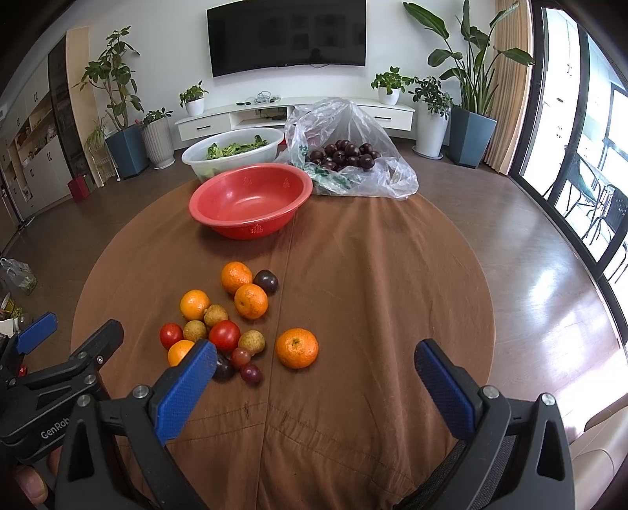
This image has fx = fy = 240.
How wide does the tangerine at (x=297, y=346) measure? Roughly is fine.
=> 39 mm
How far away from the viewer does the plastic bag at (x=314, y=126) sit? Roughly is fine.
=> 415 mm
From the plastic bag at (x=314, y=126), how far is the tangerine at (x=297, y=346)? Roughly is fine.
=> 412 mm
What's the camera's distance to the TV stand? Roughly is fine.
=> 1630 mm
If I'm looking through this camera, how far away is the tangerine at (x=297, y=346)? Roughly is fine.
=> 207 mm
